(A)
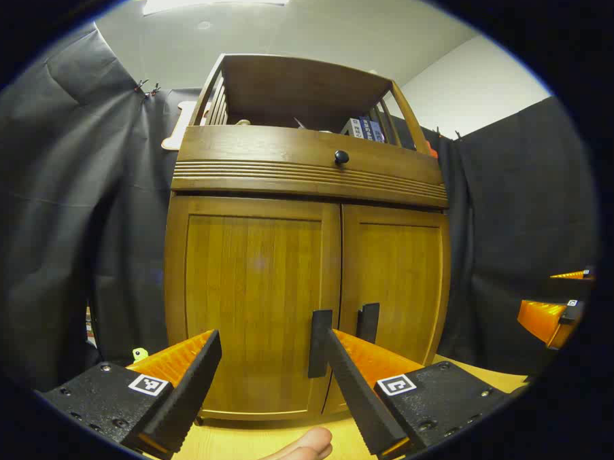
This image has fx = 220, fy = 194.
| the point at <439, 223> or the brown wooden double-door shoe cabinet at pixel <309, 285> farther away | the point at <439, 223> |
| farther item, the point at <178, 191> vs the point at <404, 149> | the point at <404, 149> |
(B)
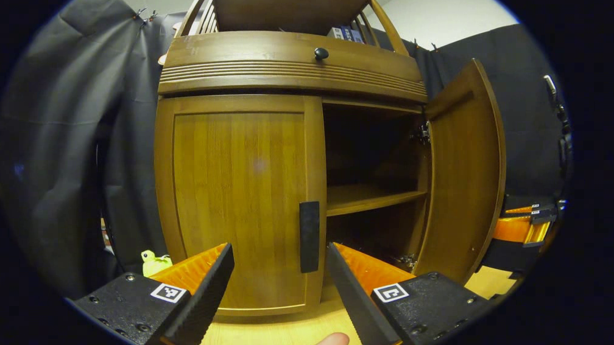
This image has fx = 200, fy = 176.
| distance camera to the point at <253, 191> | 290 millimetres |
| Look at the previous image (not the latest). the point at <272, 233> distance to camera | 330 millimetres |
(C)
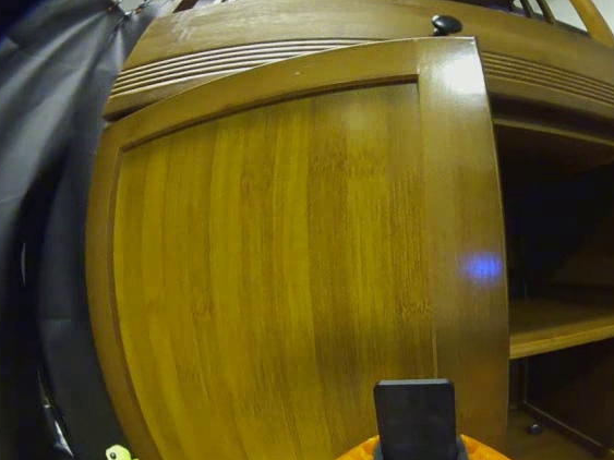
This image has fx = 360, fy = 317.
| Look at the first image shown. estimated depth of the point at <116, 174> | 491 millimetres |
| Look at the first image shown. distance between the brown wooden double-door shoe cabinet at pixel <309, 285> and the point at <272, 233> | 110 millimetres |
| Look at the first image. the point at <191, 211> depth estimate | 295 millimetres |
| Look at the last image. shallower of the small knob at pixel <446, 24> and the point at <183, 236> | the point at <183, 236> |
